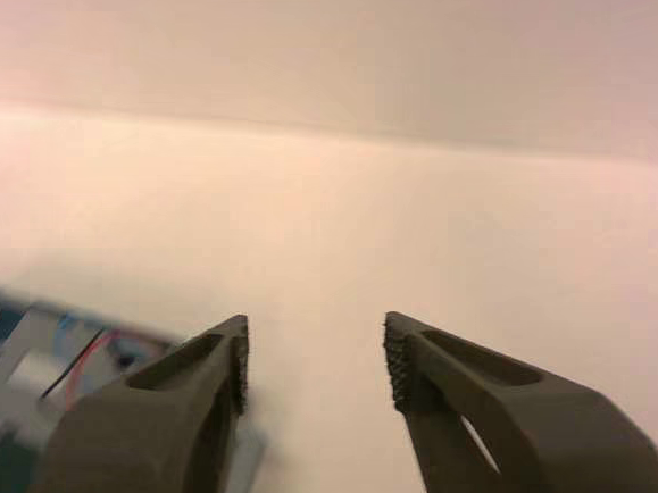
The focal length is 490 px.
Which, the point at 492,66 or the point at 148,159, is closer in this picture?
the point at 492,66

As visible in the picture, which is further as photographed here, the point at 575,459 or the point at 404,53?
the point at 404,53

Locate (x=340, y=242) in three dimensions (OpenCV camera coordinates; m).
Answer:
(0.012, -0.005, 0.563)

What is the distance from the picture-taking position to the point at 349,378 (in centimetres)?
46.0

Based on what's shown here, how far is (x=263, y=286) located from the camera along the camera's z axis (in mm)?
526

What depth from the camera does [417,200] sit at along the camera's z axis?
599 millimetres

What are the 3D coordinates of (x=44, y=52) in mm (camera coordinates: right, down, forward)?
(-411, -281, 663)

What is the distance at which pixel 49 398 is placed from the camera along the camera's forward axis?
0.365 metres

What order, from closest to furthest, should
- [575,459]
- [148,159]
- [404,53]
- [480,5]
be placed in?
[575,459]
[480,5]
[404,53]
[148,159]

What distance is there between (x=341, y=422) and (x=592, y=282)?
0.300 m

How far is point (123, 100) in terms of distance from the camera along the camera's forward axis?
27.70 inches

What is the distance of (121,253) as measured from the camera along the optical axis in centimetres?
56.0

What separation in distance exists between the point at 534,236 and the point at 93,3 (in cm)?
61.0

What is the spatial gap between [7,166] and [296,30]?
46.2 centimetres

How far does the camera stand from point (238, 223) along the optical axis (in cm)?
58.5

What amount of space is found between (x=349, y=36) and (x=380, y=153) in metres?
0.156

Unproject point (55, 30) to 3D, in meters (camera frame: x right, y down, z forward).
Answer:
(-0.376, -0.298, 0.631)

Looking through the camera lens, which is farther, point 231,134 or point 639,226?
point 231,134

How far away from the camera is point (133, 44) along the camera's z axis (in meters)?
0.627

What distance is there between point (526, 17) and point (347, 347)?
1.275 feet

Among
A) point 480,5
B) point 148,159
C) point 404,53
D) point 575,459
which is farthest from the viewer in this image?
point 148,159

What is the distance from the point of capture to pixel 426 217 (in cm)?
58.1

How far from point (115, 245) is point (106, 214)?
0.193ft
